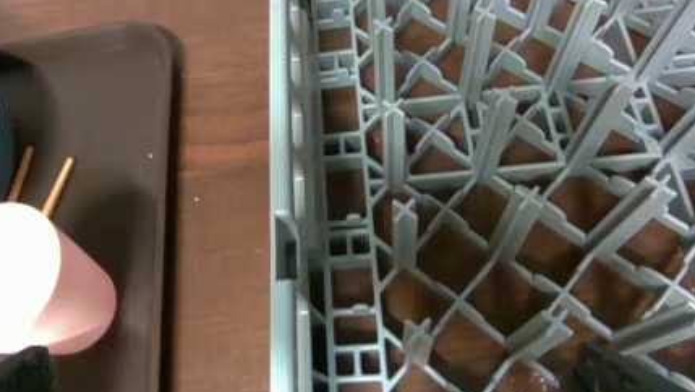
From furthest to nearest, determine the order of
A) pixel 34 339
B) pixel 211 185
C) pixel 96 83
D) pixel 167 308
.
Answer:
pixel 96 83, pixel 211 185, pixel 167 308, pixel 34 339

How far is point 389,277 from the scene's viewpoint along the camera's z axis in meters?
0.300

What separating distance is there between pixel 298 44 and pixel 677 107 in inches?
9.16

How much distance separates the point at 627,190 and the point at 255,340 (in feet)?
0.758

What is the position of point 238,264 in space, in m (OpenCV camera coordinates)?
(-0.069, 0.043, 0.328)

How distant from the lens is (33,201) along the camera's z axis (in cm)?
35.8

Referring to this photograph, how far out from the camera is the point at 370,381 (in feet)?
0.920

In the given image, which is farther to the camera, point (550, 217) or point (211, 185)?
point (211, 185)

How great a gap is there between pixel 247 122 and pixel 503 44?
0.605ft

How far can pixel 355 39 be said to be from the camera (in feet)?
1.204

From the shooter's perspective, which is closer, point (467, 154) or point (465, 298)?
point (465, 298)

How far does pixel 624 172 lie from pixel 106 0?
0.416 m

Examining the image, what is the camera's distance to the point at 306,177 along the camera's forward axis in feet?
0.921

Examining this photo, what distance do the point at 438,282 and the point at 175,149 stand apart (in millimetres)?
203

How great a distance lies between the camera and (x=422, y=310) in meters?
0.301

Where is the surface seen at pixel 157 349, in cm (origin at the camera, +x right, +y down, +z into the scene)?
(-11.4, 9.2, 30.6)

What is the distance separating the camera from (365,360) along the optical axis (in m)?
0.288

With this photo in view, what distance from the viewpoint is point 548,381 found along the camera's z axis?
0.922 feet

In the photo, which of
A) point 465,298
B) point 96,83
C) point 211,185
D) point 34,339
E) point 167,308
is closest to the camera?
point 34,339

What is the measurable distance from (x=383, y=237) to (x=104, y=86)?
9.79 inches

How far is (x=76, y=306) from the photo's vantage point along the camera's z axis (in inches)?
10.54

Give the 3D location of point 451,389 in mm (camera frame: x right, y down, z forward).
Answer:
(53, 99, 274)

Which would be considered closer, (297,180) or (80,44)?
(297,180)
